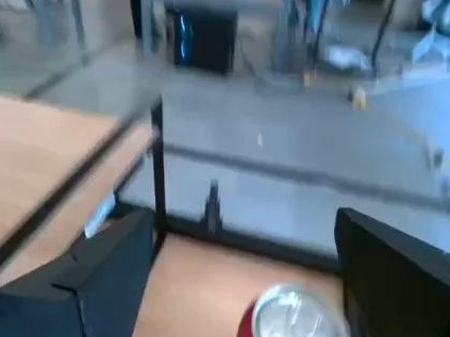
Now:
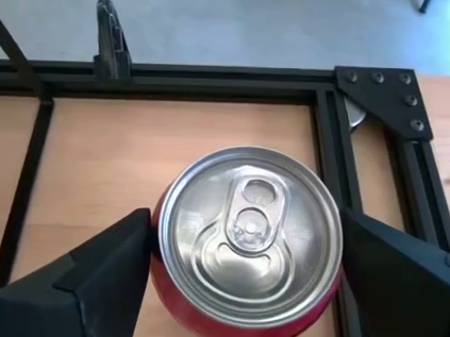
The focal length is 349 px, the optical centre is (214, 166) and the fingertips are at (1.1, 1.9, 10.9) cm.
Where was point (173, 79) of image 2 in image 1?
[248, 241]
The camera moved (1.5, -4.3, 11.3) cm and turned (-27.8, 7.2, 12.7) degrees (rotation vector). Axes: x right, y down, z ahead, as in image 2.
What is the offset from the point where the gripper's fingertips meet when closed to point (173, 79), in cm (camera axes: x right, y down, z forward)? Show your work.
Match in image 1: (248, 241)
Lens distortion: small
Without the rotation = (248, 241) rotated by (27.8, -7.2, -12.7) degrees = (200, 65)
Parallax in x = 200 - 173 = 27 px
Pixels from centre = 200 - 214 = -14 px
Depth = (focal length * move right - pixels from centre * move ahead) / parallax = (349 * 1.5 - (-14) * 11.3) / 27 = (523.5 - (-158.2)) / 27 = 681.7 / 27 = 25.2 cm
Right of the camera = (x - centre x) * depth / focal length = (173 - 214) * 25.2 / 349 = -3.0 cm
Down from the camera = (y - centre y) * depth / focal length = (79 - 166) * 25.2 / 349 = -6.3 cm
From the fingertips = (right, down, depth) - fingertips = (-3.0, -6.3, 25.2) - (1.1, 1.9, 10.9) = (-4.1, -8.2, 14.3) cm
Is that point where the fingertips would close? no
